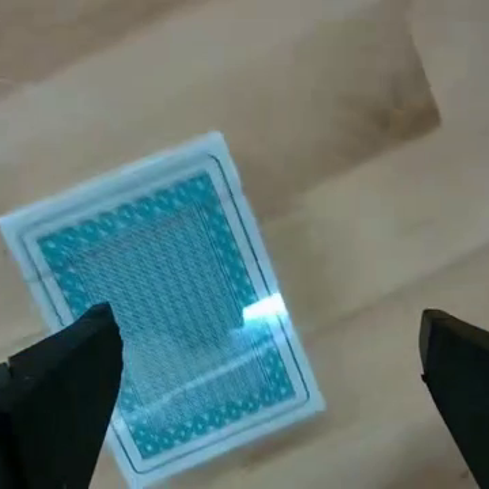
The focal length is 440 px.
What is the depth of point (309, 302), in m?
0.142
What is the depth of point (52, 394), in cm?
6.9
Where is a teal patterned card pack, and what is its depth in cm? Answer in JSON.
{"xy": [143, 243], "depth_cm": 13.2}
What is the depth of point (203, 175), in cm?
13.2
